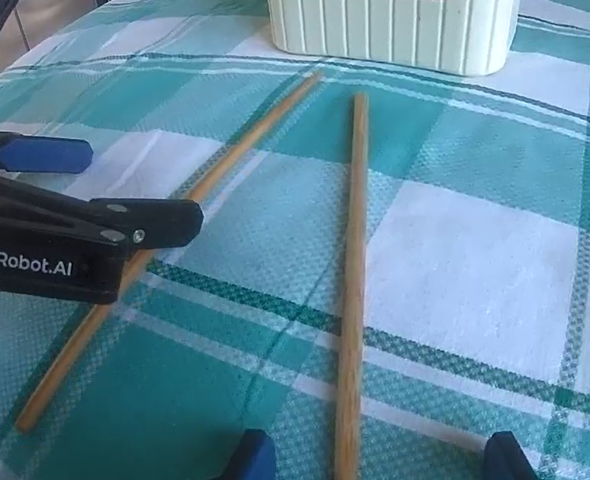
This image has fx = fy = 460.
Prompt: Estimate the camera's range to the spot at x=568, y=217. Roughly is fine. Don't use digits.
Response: one hundred sixty-four millimetres

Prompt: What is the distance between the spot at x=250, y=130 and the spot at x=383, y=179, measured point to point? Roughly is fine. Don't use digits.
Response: eighty millimetres

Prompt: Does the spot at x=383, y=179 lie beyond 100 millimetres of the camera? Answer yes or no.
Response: yes

